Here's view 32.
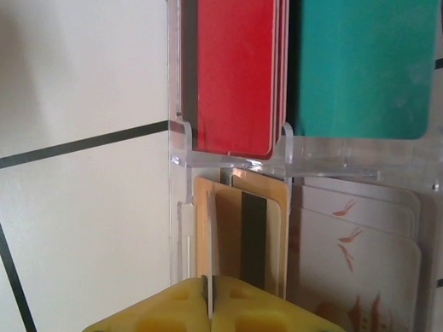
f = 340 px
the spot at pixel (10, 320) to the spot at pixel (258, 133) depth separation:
4.1 cm.
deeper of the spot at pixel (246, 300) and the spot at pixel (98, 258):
The spot at pixel (98, 258).
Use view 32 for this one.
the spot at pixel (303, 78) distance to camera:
9.1 cm.
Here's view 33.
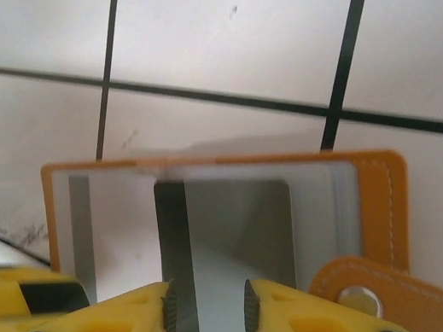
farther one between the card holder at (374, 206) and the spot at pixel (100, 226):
The spot at pixel (100, 226).
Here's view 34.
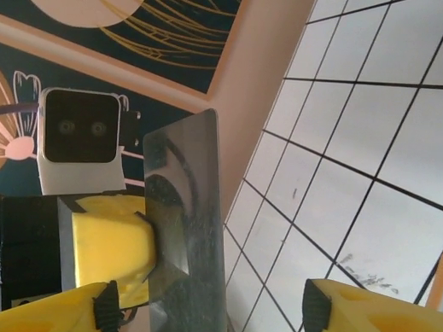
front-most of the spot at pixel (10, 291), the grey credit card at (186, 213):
The grey credit card at (186, 213).
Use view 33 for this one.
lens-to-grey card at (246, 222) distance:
11.0 cm.
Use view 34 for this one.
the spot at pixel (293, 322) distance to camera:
40.1 cm.
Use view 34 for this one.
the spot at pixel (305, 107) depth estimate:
52.9 cm.
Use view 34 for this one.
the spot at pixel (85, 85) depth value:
59.8 cm.
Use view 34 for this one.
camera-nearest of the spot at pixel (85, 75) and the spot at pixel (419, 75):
The spot at pixel (419, 75).
